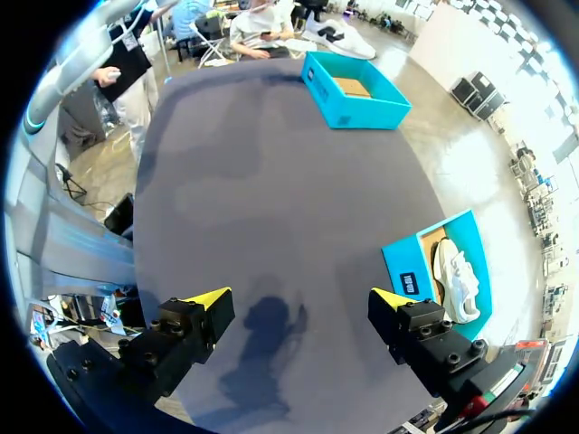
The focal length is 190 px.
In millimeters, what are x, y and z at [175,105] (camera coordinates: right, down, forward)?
(-496, -459, 518)

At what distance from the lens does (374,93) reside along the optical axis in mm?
658

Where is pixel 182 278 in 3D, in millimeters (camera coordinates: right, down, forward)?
(-279, 132, 365)

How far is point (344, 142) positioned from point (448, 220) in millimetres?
388

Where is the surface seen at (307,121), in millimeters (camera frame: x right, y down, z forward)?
(16, -332, 566)

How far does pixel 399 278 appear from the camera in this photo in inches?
16.21

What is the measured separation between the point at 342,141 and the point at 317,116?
0.439 ft

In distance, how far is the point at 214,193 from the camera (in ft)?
1.452

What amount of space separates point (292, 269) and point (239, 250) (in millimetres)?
128

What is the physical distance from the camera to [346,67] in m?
0.645

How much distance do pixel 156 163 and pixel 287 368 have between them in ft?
2.187

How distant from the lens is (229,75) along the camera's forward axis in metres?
0.610

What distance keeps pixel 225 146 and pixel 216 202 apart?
0.182 meters

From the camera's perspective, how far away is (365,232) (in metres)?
0.477

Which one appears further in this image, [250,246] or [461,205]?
[461,205]

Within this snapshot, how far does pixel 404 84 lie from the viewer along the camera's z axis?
2.420 metres

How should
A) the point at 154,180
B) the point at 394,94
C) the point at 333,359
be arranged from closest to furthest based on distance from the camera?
1. the point at 333,359
2. the point at 154,180
3. the point at 394,94

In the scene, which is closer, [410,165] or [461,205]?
[410,165]

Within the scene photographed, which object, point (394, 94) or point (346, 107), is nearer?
point (346, 107)

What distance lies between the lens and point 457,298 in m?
0.375

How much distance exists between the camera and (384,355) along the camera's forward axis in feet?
1.245

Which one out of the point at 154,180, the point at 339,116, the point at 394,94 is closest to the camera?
the point at 154,180

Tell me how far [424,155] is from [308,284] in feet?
7.175
